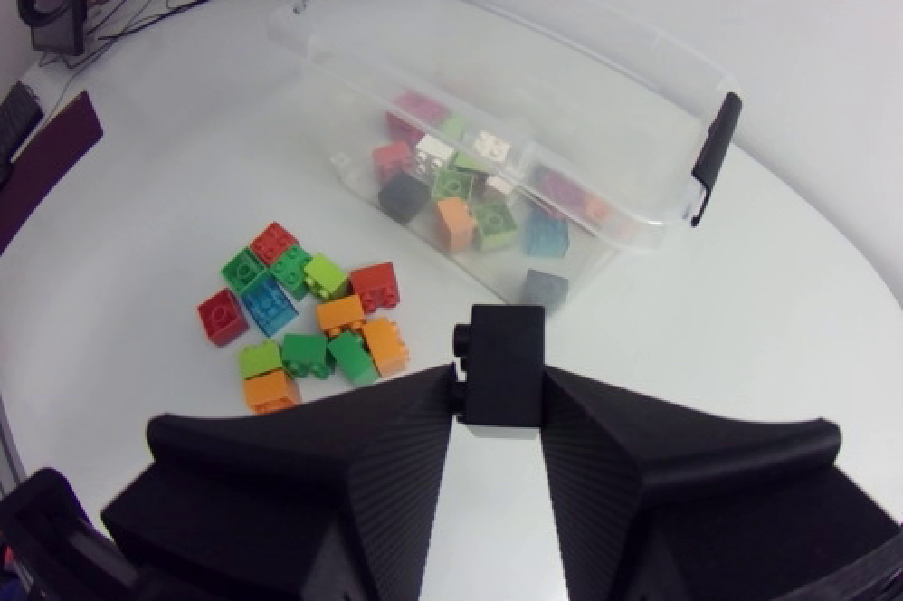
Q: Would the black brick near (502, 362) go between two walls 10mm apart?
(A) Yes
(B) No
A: B
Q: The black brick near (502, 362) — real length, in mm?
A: 30mm.
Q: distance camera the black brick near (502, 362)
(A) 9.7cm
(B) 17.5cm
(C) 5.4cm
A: A
